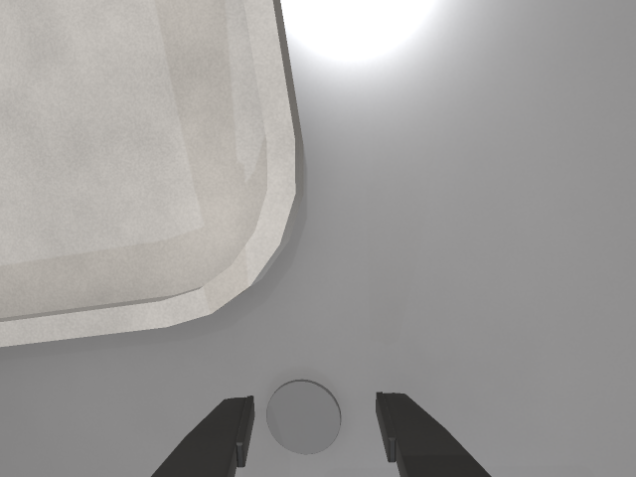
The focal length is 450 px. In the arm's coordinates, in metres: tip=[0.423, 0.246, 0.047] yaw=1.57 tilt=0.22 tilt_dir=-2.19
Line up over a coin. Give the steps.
Coin: at (303, 416)
Going straight down, the gripper lands at: (320, 388)
Gap right in the image ≈ -0.005 m
Gap up in the image ≈ -0.009 m
Image right, in the arm's axes = (cos(yaw), sin(yaw)) = (cos(1.57), sin(1.57)) = (0.001, 1.000)
Image up, in the arm's axes = (-sin(yaw), cos(yaw)) = (-1.000, 0.001)
Move = gap right × image right + gap up × image up = -0.005 × (0.001, 1.000) + (-0.009) × (-1.000, 0.001) = (0.009, -0.005) m
Goal = tip + move = (0.423, 0.246) + (0.009, -0.005) = (0.432, 0.241) m
Length of the move = √(0.009² + (-0.005)²) = 0.010 m
Already lined up (within 0.02 m)? 0.010 < 0.02, so yes
